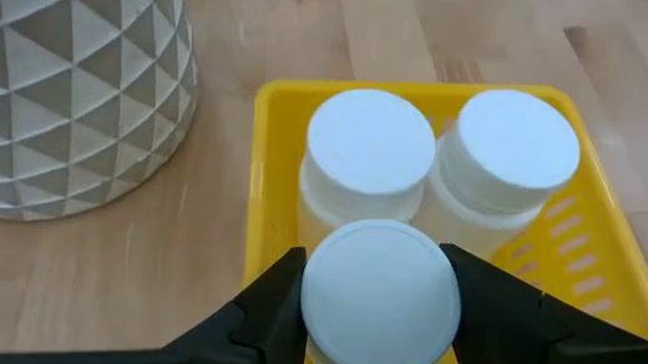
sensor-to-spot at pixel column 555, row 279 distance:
13.0 centimetres
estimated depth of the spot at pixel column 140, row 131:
15.3 centimetres
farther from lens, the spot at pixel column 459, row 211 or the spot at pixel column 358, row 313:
the spot at pixel column 459, row 211
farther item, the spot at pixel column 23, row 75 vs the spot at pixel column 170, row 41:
the spot at pixel column 170, row 41
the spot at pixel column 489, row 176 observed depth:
10.7 centimetres
